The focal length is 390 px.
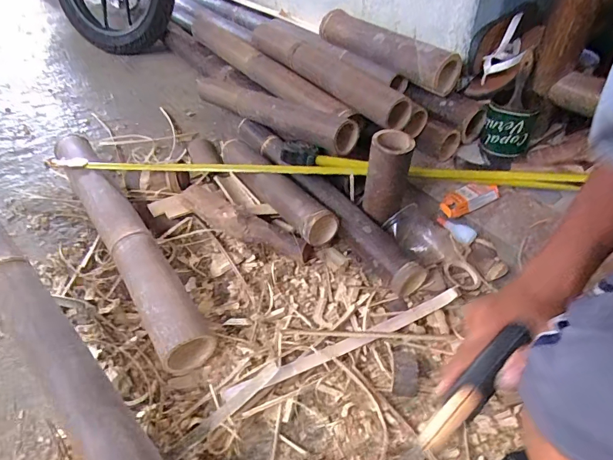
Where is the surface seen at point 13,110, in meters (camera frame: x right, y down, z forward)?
(-0.837, -0.341, 1.124)

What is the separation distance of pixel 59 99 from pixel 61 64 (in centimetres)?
22.0

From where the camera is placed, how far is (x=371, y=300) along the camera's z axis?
661 mm

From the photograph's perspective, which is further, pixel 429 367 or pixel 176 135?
pixel 176 135

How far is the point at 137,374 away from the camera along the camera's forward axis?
59.2 centimetres

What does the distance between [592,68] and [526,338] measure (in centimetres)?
78.2

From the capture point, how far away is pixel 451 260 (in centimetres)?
71.1

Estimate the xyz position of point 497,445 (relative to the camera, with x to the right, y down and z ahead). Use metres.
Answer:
(0.245, 0.277, 0.505)

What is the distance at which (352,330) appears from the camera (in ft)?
2.07

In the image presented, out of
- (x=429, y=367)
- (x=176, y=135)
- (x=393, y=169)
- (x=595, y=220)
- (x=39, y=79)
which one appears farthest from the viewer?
(x=39, y=79)

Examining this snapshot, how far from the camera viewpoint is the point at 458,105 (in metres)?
0.87

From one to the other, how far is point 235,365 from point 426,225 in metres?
0.42

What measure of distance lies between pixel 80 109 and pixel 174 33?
14.05 inches

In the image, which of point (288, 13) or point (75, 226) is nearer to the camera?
point (75, 226)

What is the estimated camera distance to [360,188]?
0.84m

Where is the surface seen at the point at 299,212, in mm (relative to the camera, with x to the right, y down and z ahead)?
(-13, -31, 707)

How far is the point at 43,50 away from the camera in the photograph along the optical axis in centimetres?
133.7

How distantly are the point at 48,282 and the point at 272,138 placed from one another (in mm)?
523

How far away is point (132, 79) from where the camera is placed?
115.5 centimetres

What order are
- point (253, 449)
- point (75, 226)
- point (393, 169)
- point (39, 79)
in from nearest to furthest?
point (253, 449) → point (393, 169) → point (75, 226) → point (39, 79)

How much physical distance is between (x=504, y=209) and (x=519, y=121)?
187mm

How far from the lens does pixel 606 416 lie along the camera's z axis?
15.2 cm

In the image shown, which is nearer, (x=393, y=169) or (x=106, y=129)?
(x=393, y=169)
